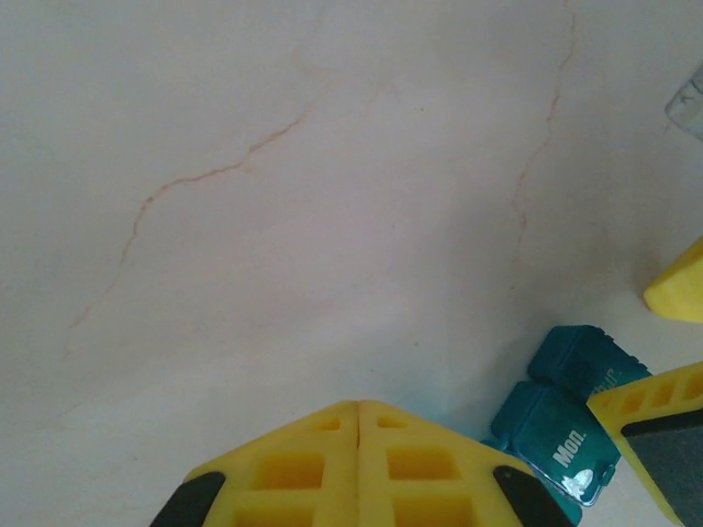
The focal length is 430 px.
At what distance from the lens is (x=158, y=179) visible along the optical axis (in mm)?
169

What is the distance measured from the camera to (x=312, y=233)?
176 mm

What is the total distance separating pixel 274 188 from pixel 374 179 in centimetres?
4.2

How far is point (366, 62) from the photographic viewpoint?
191 mm

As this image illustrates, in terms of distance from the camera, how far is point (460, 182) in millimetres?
190

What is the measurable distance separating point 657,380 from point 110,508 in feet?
0.610

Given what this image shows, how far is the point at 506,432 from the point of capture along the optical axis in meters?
0.161

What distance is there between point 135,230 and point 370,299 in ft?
0.312

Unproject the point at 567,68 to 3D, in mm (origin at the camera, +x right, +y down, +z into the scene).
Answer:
(105, -95, 208)

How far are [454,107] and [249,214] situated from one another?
0.340 ft

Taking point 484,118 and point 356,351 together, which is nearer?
point 356,351

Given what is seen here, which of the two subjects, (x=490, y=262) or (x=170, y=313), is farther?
(x=490, y=262)

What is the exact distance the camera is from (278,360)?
0.547 feet

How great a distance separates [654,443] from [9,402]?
205mm

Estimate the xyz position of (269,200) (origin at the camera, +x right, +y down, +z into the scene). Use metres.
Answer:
(-0.033, -0.025, 0.175)

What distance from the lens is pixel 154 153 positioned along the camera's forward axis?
17.0 centimetres

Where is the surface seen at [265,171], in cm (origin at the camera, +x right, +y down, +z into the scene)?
(-3.5, -3.7, 17.6)

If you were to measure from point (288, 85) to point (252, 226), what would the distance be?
0.063m

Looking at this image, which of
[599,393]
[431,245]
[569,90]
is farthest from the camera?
[569,90]

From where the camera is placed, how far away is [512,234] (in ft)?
0.626

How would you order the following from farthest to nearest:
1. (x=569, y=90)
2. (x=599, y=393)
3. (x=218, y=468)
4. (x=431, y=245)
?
(x=569, y=90)
(x=431, y=245)
(x=599, y=393)
(x=218, y=468)

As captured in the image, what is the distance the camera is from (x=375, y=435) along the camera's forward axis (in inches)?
2.83
